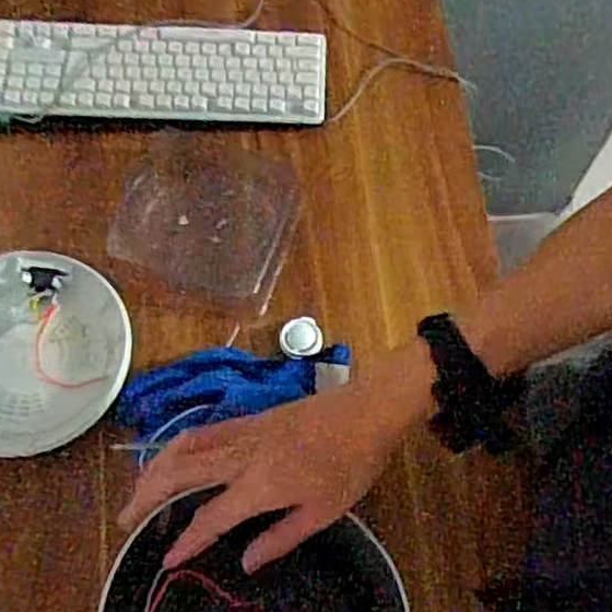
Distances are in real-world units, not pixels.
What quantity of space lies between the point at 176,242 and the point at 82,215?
0.11m

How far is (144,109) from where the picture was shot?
86.1cm

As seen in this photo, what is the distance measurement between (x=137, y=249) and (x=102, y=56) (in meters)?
0.26

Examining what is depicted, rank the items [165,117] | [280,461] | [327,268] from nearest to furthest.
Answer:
[280,461], [327,268], [165,117]

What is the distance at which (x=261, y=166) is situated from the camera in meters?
0.83

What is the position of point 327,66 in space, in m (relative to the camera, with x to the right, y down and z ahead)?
(0.026, -0.279, 0.881)

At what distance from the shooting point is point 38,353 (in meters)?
0.74

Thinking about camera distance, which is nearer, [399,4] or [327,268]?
[327,268]

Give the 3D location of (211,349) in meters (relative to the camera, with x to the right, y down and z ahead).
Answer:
(-0.091, 0.042, 0.717)

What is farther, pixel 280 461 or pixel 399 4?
pixel 399 4

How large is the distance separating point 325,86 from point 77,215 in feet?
1.03

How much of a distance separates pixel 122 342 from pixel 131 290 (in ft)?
0.19

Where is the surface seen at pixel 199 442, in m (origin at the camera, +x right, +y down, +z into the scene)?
(-0.070, 0.090, 0.481)

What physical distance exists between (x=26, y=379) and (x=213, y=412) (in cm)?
20.2

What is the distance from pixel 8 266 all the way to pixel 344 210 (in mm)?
353

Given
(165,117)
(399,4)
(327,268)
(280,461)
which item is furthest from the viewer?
(399,4)

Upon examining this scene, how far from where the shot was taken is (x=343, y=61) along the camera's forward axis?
888 millimetres

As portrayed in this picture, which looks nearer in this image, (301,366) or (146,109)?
(301,366)

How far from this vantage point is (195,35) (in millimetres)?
889

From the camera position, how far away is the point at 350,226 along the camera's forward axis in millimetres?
794

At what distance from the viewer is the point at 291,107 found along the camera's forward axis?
2.786 feet

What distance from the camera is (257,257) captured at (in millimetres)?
794

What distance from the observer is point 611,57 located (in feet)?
3.75
